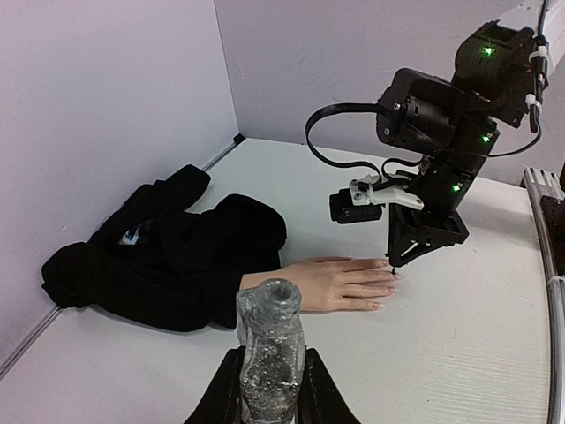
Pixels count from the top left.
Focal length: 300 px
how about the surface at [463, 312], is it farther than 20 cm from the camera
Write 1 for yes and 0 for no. 1
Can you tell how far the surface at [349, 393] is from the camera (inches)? Measured from the camera, the surface at [349, 393] is 10.9 in away.
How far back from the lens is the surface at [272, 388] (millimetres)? From the viewpoint of this photo, the surface at [272, 388] is 68 mm away.
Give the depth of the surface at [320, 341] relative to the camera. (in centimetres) In camera coordinates, the surface at [320, 341] has a depth of 33.3 cm.
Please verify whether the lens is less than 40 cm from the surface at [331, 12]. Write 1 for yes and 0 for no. 0
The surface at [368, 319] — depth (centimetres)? In this image, the depth of the surface at [368, 319] is roughly 34.5 cm.
